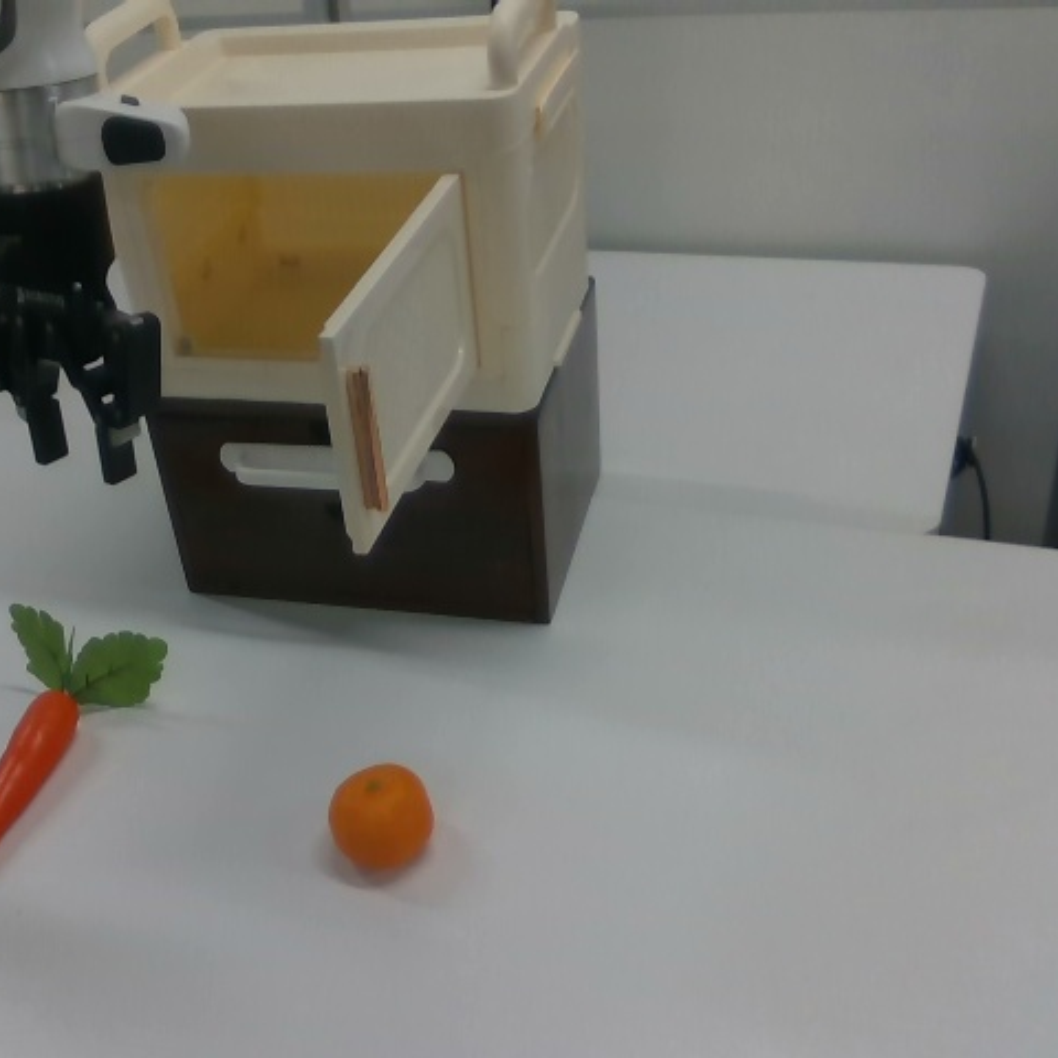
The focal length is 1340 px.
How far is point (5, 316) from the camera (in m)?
0.78
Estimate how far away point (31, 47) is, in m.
0.67
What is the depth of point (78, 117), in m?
0.69
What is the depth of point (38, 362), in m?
0.80
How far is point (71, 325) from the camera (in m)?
0.75
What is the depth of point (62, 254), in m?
0.72
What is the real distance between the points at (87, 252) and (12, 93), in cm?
9.2
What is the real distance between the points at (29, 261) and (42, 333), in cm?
4.9
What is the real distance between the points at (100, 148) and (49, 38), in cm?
5.8
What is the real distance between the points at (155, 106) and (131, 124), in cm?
2.7
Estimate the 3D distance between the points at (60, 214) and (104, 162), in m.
0.04
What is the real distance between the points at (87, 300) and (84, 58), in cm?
12.6
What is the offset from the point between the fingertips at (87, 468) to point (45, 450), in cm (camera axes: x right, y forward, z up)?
-2.8, 1.0, 1.1
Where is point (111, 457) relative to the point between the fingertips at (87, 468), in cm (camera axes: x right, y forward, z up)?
2.1, -3.4, 0.5
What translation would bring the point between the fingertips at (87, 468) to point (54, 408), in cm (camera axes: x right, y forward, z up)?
-2.2, 0.9, 3.7
